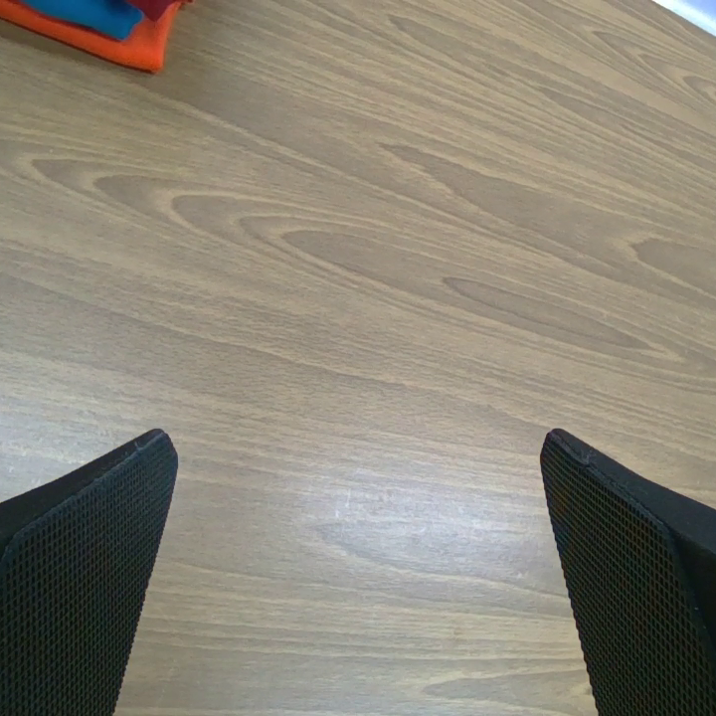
the t-shirts near 105,42 along-axis offset from the gripper tips = 24 centimeters
the t-shirts near 105,42 lateral position vs fingertips = 13 centimeters left
